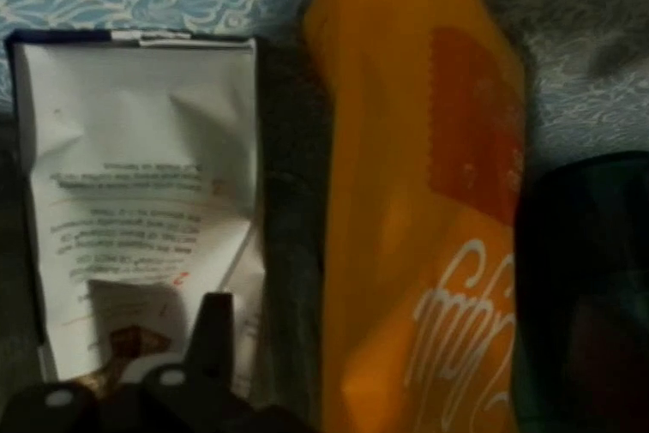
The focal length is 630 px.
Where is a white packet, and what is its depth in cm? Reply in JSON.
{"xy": [137, 106], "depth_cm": 17.5}
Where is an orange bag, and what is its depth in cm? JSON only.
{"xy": [416, 59], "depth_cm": 15.5}
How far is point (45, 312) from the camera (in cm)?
16.1
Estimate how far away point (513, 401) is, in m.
0.381
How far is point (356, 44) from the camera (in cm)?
15.4
